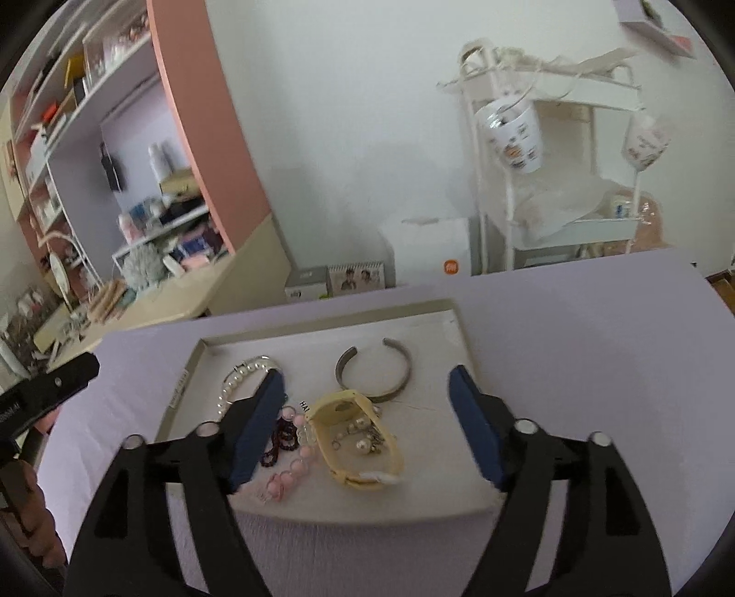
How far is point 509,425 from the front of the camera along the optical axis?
0.072m

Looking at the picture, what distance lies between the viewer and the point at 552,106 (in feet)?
1.669

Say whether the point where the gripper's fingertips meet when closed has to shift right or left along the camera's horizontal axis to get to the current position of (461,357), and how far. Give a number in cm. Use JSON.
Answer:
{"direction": "right", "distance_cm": 8.0}

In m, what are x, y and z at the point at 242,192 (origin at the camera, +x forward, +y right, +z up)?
(0.614, -0.305, 0.260)

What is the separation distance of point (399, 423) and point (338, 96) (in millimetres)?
697

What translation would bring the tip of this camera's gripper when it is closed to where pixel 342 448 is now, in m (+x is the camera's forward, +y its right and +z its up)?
(0.061, -0.020, -0.076)

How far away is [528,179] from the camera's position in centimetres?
41.4

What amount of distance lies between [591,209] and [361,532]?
0.534 m

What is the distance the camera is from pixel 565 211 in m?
0.370

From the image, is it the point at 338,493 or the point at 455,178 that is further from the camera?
the point at 455,178

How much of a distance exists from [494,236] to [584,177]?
336 millimetres

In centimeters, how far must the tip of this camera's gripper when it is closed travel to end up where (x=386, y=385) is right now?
10.7

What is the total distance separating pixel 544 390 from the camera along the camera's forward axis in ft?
0.610

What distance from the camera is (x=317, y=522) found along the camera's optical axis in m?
0.147

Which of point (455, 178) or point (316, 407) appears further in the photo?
point (455, 178)

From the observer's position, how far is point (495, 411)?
79mm

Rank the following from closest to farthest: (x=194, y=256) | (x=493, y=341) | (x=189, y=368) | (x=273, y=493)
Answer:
(x=273, y=493)
(x=493, y=341)
(x=189, y=368)
(x=194, y=256)

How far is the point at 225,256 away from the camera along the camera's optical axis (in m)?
0.571

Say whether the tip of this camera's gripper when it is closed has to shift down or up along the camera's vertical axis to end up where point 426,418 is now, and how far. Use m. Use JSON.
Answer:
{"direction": "down", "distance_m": 0.054}

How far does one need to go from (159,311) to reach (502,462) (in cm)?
61.2

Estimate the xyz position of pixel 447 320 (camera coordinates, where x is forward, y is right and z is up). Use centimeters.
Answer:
(25.9, 7.6, -2.1)

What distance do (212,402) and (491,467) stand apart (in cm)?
27.4

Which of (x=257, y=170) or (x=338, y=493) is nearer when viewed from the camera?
(x=338, y=493)

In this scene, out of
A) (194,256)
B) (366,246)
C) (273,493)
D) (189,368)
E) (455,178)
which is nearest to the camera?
(273,493)

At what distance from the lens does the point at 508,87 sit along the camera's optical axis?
30.6 cm

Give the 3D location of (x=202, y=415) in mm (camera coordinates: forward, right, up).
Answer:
(237, -169, -120)

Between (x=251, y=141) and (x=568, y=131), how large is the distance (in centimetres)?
87.9
